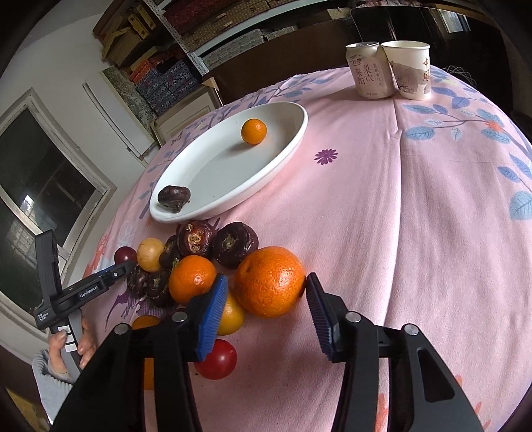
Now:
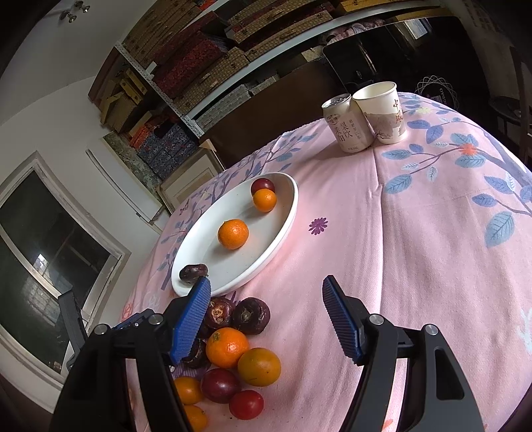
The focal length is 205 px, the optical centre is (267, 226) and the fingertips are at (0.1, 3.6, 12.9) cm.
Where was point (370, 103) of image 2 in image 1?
[400, 52]
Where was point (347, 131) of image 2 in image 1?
[370, 74]
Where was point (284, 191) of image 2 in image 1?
[291, 119]
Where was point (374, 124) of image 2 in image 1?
[399, 76]
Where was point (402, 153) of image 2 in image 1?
[425, 109]
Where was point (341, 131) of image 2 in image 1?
[363, 73]
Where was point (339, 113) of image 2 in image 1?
[364, 55]
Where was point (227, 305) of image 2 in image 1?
[208, 231]
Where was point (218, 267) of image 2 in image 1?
[203, 191]
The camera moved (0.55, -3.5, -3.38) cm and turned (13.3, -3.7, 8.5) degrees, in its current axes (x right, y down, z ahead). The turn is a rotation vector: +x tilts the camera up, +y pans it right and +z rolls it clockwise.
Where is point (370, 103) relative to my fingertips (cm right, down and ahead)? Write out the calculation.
Match in image 1: (400, 52)
Lens distortion: too large to triangulate
Depth by eye: about 21.2 cm
Right of the camera: about 13.8 cm
Down from the camera: about -16.5 cm
Offset = (right, down, depth) - fingertips = (13.8, -16.5, 21.2) - (0.1, 3.6, 12.9) = (13.7, -20.1, 8.3) cm
If I closed now, would that point be between the fingertips? no
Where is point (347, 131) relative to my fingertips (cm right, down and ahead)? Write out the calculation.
Match in image 1: (370, 74)
Lens distortion: too large to triangulate
Depth by eye: about 27.3 cm
Right of the camera: about 12.3 cm
Down from the camera: about -14.7 cm
Offset = (right, down, depth) - fingertips = (12.3, -14.7, 27.3) - (0.1, 3.6, 12.9) = (12.2, -18.3, 14.4) cm
If I closed now, would that point be between the fingertips? no
